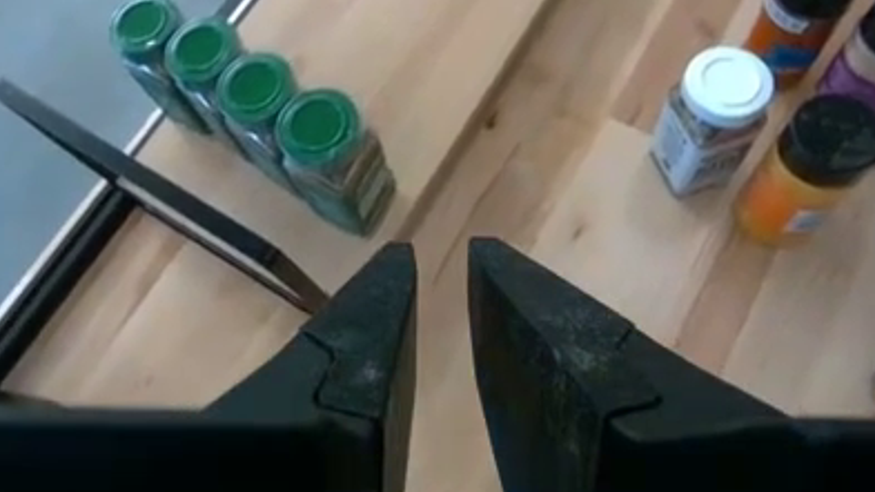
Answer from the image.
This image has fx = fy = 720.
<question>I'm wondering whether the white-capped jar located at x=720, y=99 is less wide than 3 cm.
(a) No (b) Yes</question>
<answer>a</answer>
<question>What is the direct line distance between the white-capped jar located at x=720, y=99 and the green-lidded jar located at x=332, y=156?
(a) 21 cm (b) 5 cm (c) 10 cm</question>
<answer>a</answer>
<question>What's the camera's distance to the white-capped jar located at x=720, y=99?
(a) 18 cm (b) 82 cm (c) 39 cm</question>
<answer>c</answer>
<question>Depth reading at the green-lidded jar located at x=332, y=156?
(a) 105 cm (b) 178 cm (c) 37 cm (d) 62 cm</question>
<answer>c</answer>
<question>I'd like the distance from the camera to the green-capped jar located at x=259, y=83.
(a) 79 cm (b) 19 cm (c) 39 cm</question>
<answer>c</answer>
